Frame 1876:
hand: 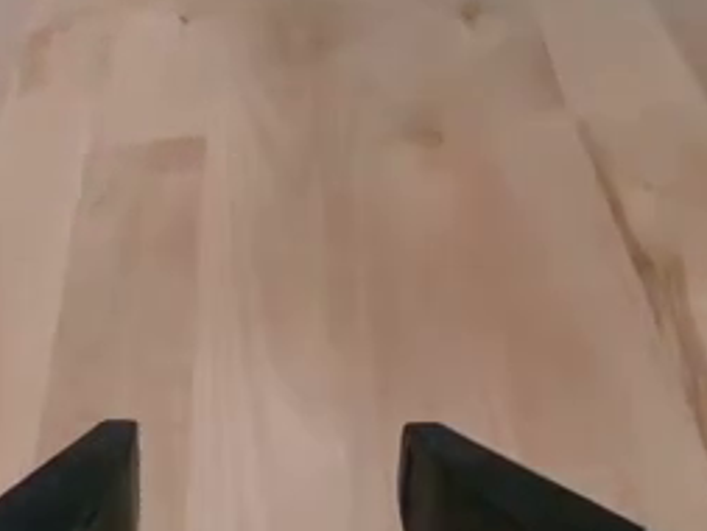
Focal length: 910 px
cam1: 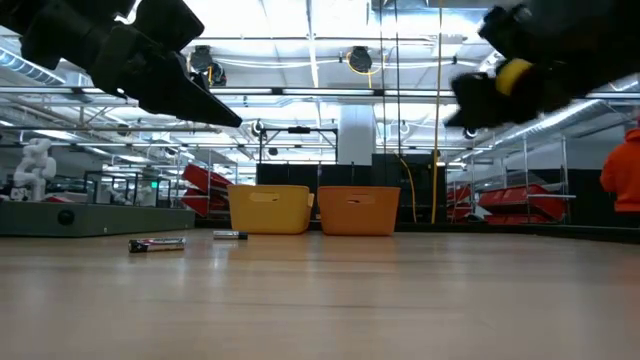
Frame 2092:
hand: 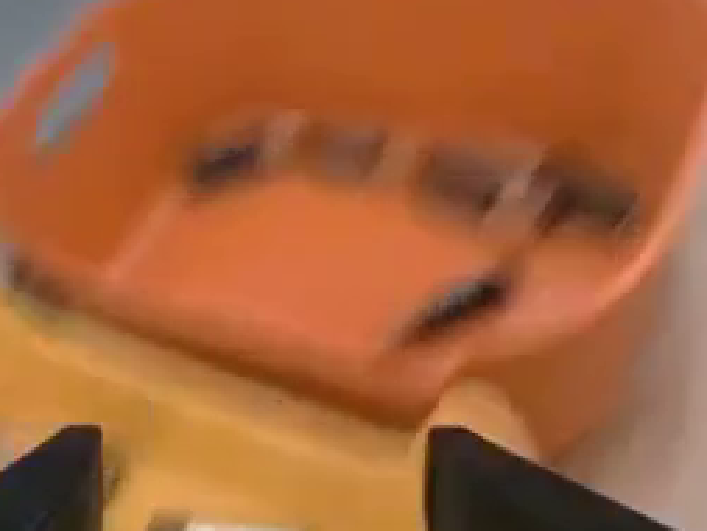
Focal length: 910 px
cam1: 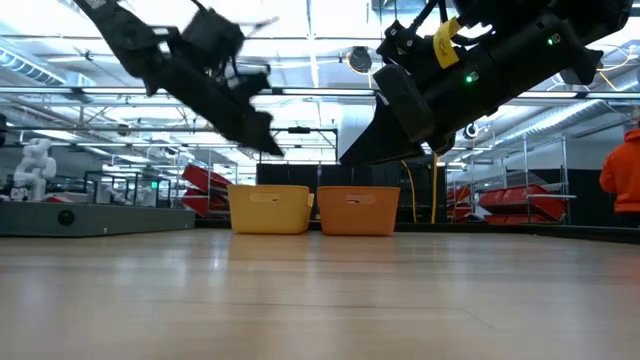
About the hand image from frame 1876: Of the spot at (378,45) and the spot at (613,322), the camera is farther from the spot at (378,45).
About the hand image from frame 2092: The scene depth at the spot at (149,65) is 328 millimetres.
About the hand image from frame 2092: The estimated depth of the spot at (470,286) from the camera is 291 millimetres.
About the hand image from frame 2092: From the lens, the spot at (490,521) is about 91 millimetres away.
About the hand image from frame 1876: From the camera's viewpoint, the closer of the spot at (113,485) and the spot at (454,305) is the spot at (113,485).
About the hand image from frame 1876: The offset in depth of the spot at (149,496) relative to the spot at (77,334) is -44 millimetres.
